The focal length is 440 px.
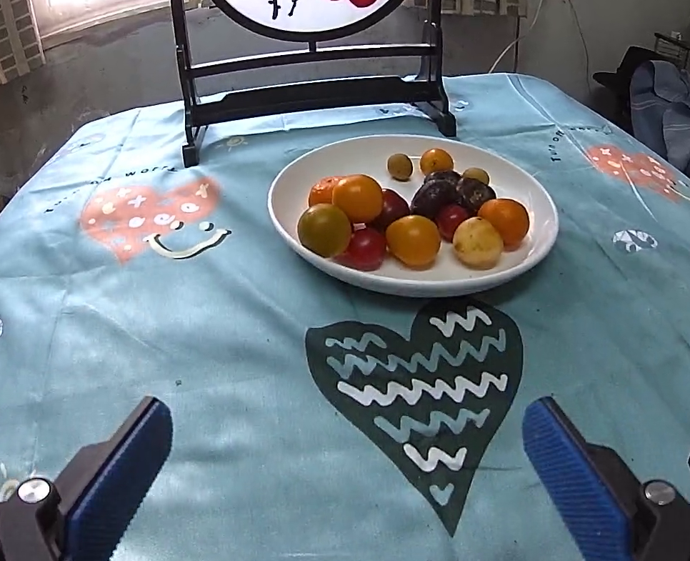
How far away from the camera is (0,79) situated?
0.780 metres

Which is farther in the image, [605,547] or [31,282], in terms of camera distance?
[31,282]

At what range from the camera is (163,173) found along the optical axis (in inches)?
18.97

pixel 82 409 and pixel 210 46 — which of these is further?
pixel 210 46

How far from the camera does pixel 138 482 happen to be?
3.44 inches

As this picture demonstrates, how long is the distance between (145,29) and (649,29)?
1.621 metres

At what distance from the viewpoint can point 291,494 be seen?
21.4 centimetres

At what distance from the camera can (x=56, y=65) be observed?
0.936 meters

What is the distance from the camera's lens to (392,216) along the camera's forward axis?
1.141ft

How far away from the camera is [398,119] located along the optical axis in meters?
0.583

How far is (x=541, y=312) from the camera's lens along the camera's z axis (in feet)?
0.998

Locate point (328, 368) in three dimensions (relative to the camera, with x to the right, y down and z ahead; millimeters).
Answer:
(-11, 55, 274)

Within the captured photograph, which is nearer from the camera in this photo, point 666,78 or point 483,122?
point 483,122

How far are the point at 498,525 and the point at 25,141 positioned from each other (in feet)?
4.770

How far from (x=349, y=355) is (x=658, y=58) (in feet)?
4.514

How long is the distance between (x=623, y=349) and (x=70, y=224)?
20.36 inches

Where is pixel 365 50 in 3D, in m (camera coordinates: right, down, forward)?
(0.027, -0.310, 0.535)
